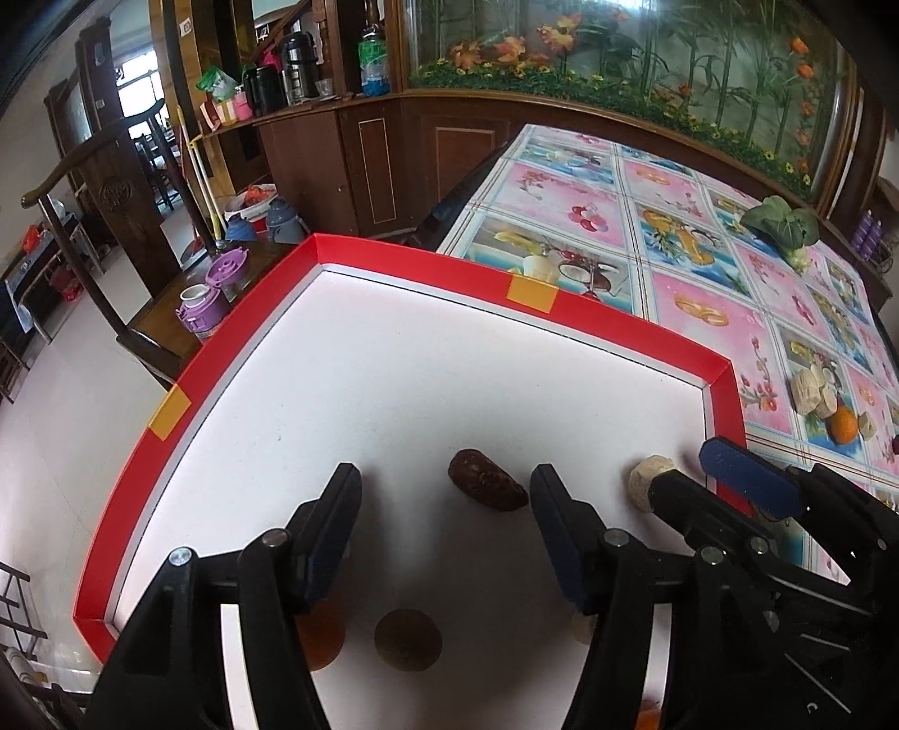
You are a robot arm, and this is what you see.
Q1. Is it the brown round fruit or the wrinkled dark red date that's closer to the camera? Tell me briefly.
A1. the brown round fruit

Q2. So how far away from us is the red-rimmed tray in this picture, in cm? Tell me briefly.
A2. It's about 16.5 centimetres away.

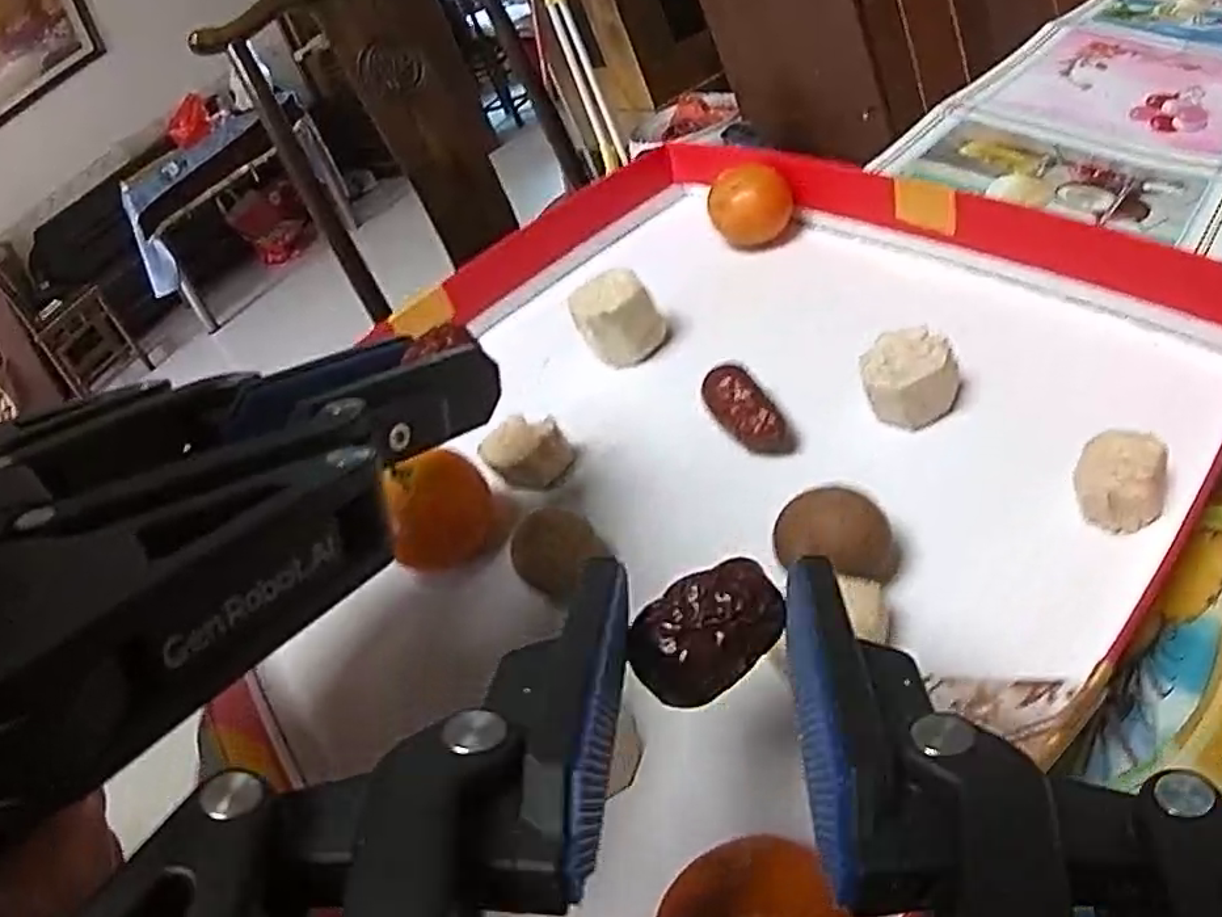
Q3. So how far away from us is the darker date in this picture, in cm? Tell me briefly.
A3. It's about 11.7 centimetres away.

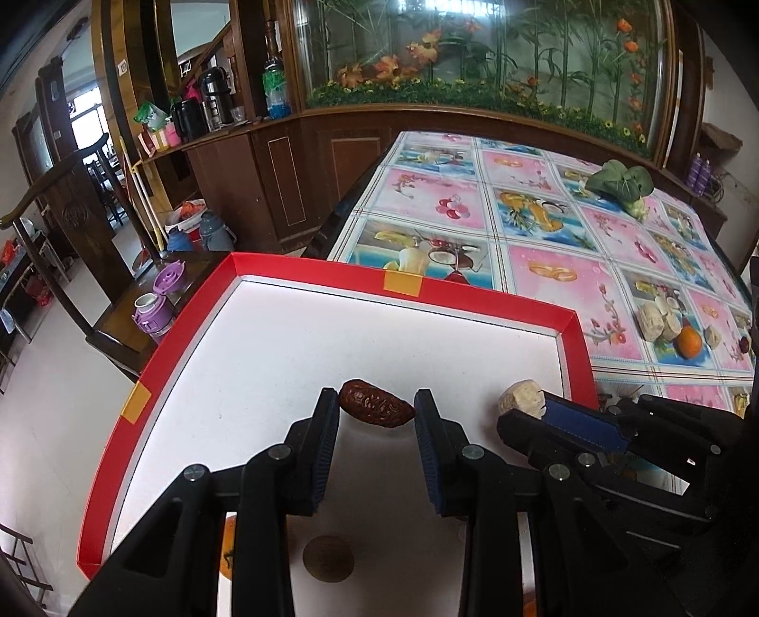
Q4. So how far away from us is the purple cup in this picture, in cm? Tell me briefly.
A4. It's about 32.9 centimetres away.

